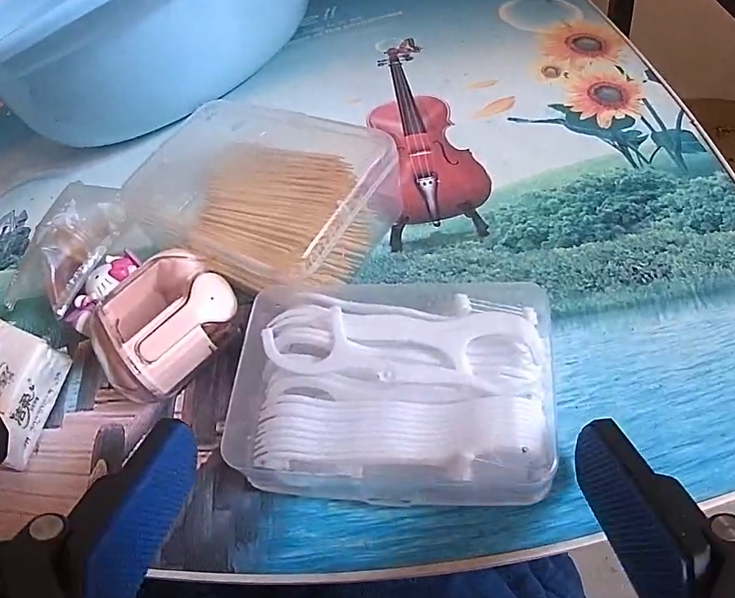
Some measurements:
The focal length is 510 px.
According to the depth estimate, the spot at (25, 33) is 13.6 cm from the camera.
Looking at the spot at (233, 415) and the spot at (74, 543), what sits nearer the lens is the spot at (74, 543).
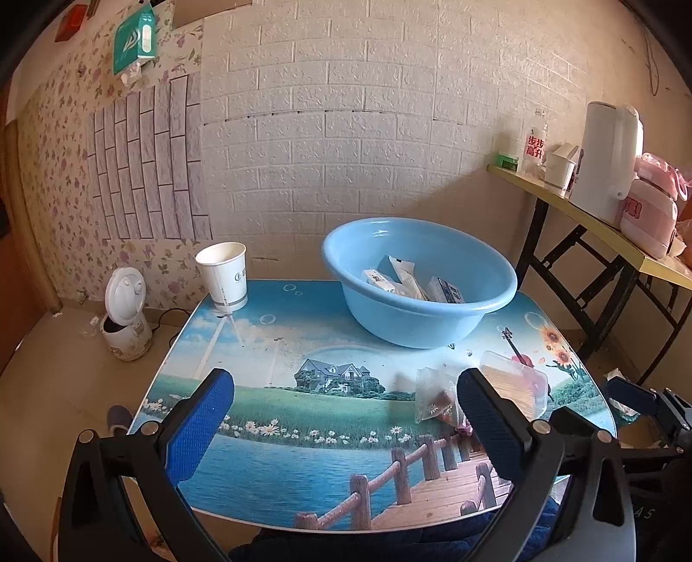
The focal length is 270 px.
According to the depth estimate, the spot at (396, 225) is 42.6 cm from the camera.
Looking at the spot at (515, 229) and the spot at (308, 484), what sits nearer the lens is the spot at (308, 484).
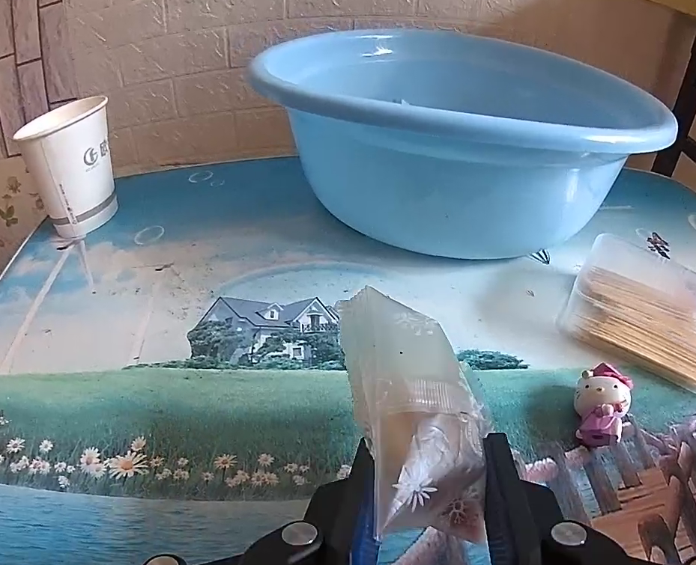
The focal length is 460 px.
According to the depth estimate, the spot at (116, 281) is 24.7 cm from the camera.
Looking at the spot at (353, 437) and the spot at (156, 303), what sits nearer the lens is the spot at (353, 437).
